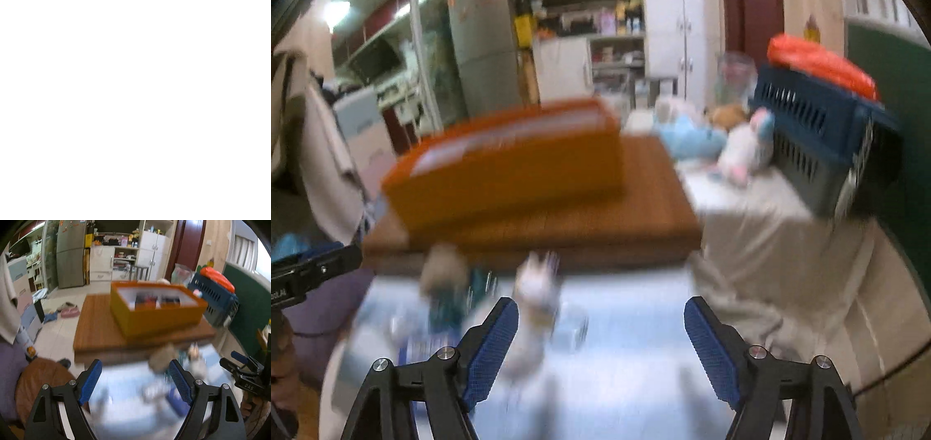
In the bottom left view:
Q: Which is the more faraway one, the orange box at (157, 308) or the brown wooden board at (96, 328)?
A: the brown wooden board
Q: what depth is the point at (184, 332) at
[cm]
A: around 23.2 cm
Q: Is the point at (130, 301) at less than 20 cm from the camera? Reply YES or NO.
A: NO
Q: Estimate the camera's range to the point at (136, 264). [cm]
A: around 162.2 cm
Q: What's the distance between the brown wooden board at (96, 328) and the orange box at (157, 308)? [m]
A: around 0.123 m
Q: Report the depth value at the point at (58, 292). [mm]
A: around 1405 mm
